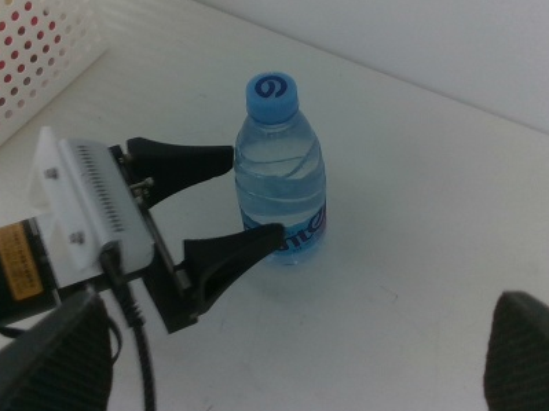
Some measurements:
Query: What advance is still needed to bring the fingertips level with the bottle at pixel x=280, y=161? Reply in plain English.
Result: The bottle at pixel x=280, y=161 is 10.7in ahead.
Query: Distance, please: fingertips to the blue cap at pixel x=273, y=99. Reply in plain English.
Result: About 10.1in straight-line.
